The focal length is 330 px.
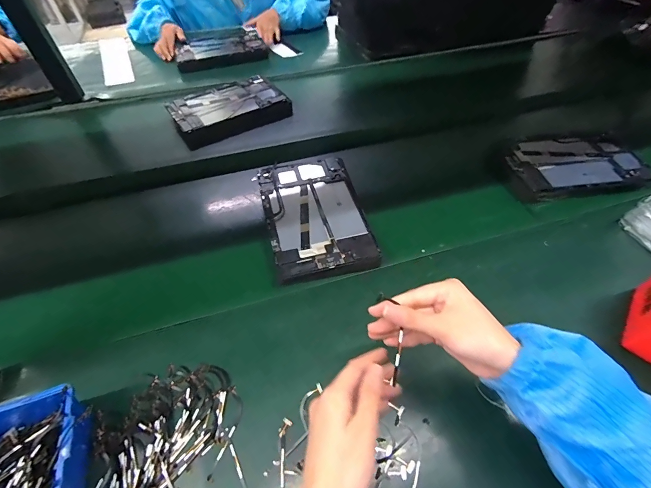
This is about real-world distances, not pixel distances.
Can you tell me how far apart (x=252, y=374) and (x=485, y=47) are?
1.09 metres

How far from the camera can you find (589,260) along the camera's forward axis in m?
0.54

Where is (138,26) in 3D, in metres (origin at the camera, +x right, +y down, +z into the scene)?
(-0.540, -0.629, 0.954)

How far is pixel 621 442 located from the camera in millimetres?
241

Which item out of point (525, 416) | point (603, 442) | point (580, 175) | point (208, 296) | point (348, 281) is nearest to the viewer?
point (603, 442)

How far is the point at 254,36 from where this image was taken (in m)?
0.95

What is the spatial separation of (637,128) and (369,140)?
963 mm

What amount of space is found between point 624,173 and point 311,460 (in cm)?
69.4

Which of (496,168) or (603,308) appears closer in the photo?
(603,308)

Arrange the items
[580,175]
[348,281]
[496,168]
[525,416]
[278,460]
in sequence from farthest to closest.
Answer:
[496,168] > [580,175] > [348,281] > [278,460] > [525,416]

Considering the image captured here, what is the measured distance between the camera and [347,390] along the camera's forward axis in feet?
0.90

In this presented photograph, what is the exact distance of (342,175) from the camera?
0.59m

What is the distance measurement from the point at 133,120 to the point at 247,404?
30.43 inches

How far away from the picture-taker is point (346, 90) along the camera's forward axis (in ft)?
3.02

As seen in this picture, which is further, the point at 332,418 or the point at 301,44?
the point at 301,44

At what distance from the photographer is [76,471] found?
33.2 cm

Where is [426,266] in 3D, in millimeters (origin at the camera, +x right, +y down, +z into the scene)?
(154, 34, 506)

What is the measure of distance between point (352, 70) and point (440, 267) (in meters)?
0.65

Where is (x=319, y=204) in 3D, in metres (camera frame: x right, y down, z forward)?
(-0.010, -0.065, 0.548)

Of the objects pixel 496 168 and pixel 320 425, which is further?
pixel 496 168

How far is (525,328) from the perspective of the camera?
30.6cm

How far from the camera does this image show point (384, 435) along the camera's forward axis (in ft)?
1.15
